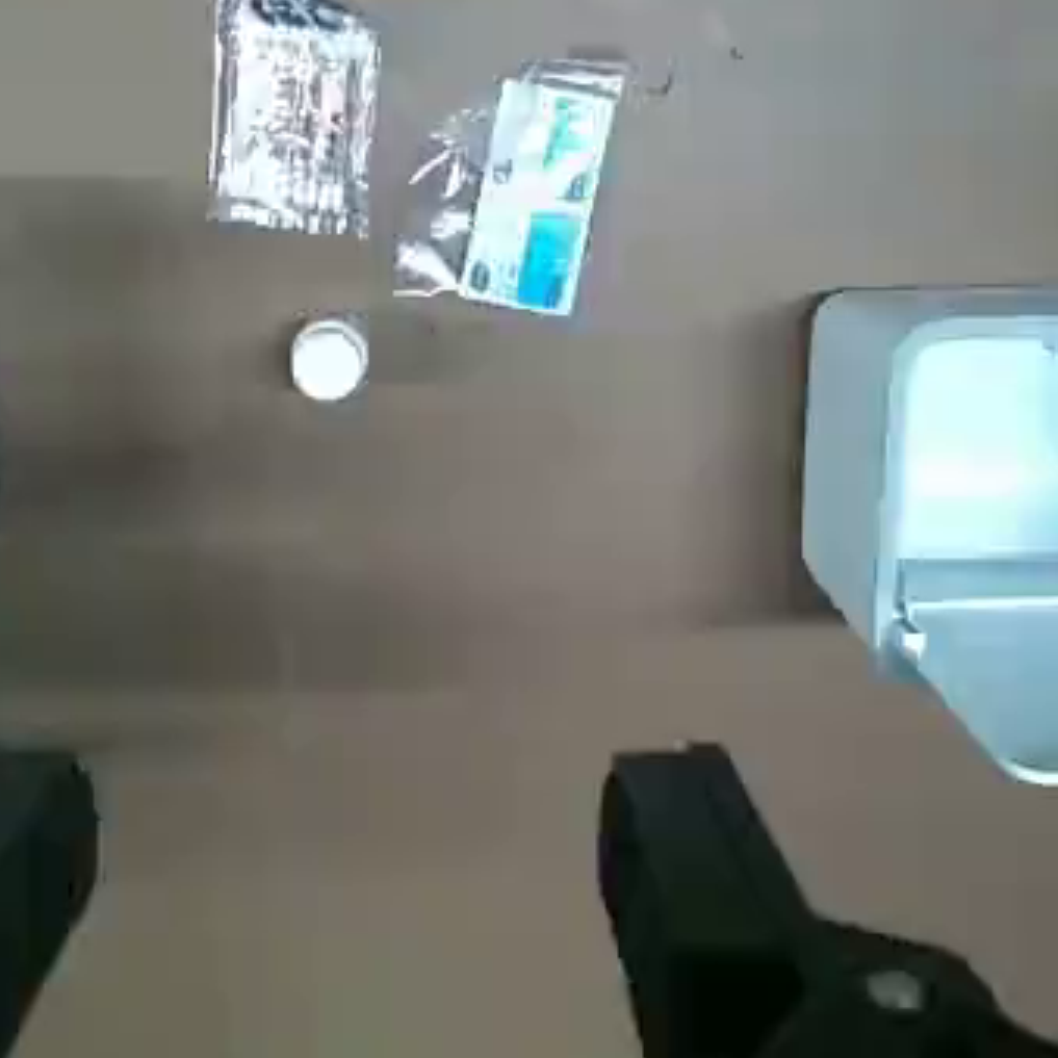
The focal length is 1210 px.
(1) If the photo were flipped horizontally, which side would the white waste bin at column 1043, row 513 be on, left or right? Answer in JSON.
Solution: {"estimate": "left"}
(2) Which way, left or right in the image, would the small white medicine bottle at column 332, row 360 be shoved if the blue-and-white packet at column 529, row 195 were pushed straight into it? Answer in JSON.
Solution: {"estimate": "left"}
(3) If a label said the blue-and-white packet at column 529, row 195 is longer than the small white medicine bottle at column 332, row 360, would the label be inaccurate? Answer in JSON.
Solution: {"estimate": "no"}
(4) Should a claim that the small white medicine bottle at column 332, row 360 takes up more space than the blue-and-white packet at column 529, row 195 be corrected? Answer in JSON.
Solution: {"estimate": "yes"}
(5) Counting pixel rows from the top of the image, which of the blue-and-white packet at column 529, row 195 or the small white medicine bottle at column 332, row 360 has the lower row index? Answer in JSON.
Solution: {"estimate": "the blue-and-white packet"}
(6) Would a gripper starting at the left edge of the image have less or more risk of hitting the small white medicine bottle at column 332, row 360 than one at the right edge? Answer in JSON.
Solution: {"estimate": "more"}
